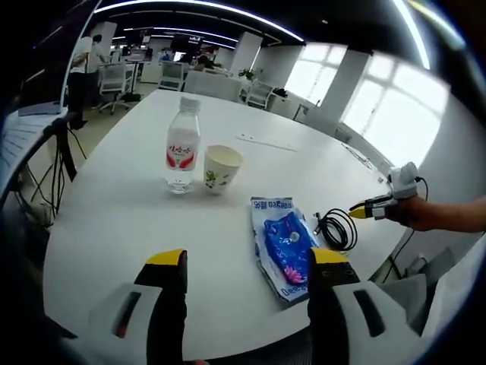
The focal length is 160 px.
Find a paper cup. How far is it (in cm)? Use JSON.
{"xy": [219, 166], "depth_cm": 27.2}
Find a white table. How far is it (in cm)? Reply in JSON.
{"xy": [114, 220], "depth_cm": 18.7}
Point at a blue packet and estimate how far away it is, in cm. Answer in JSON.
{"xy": [282, 247], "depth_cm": 25.4}
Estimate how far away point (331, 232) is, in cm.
34.9
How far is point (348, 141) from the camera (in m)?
2.392
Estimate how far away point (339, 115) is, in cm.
250.2
